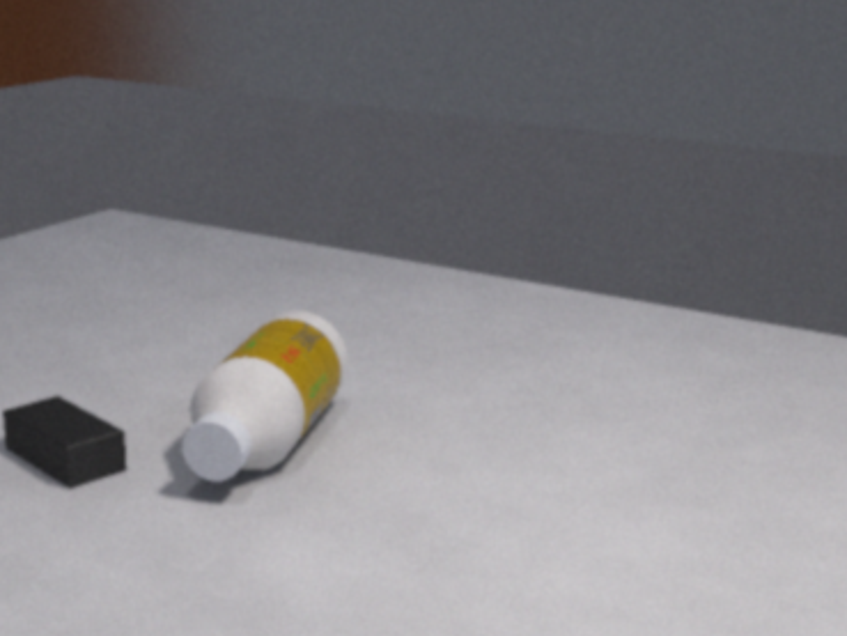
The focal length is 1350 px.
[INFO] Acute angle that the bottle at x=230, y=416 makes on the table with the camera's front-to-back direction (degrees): 13°
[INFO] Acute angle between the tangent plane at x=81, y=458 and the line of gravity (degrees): 1°
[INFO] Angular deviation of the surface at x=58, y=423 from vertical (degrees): 90°
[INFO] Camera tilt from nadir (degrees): 72°
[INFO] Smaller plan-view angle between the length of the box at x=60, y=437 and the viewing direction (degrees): 45°
